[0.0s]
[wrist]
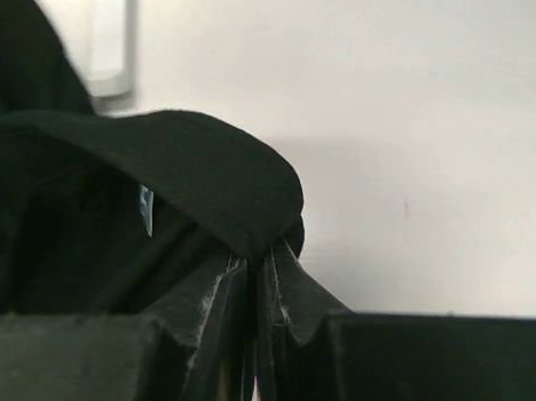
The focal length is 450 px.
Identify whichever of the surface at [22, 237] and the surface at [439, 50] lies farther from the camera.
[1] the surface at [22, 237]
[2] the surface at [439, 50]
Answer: 2
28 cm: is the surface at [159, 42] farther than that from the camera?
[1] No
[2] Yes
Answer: 2
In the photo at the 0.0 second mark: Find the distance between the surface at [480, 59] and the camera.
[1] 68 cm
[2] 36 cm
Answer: 2
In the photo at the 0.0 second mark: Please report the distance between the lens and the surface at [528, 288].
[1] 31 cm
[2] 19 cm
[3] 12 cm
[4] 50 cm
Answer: 1
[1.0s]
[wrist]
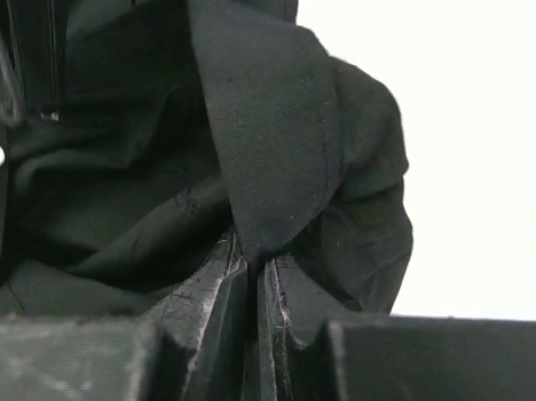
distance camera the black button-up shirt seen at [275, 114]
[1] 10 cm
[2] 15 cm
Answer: 2
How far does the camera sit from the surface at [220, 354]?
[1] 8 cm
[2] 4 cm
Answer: 1
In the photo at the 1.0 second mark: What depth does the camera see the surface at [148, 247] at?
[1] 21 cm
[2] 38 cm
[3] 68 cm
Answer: 1
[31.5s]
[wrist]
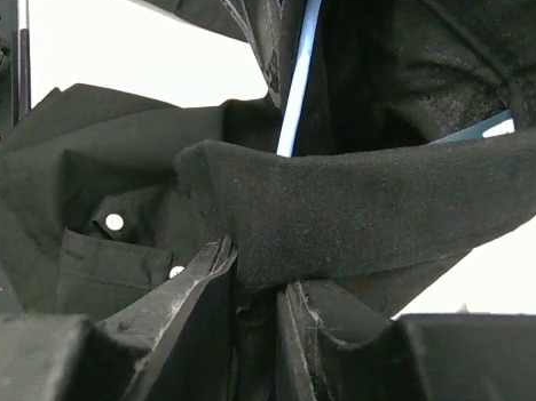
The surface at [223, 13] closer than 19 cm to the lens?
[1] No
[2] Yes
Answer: 1
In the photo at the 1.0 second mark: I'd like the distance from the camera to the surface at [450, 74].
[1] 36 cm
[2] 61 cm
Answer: 1
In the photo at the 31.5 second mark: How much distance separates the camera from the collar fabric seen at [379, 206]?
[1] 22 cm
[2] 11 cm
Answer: 2
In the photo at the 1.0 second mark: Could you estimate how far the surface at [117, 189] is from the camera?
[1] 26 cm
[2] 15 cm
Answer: 1
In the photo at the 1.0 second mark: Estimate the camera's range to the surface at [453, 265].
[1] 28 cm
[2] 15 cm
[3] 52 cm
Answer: 1
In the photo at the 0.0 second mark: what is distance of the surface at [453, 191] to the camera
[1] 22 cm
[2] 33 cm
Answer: 2
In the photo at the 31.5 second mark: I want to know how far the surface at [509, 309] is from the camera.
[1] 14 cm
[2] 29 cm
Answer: 2
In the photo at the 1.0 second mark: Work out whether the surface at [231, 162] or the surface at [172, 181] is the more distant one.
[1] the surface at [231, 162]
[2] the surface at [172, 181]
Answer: 2
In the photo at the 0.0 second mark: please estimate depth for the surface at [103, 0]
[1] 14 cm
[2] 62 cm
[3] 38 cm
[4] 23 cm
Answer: 3
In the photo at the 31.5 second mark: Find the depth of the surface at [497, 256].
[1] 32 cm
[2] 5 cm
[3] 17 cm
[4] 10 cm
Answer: 1
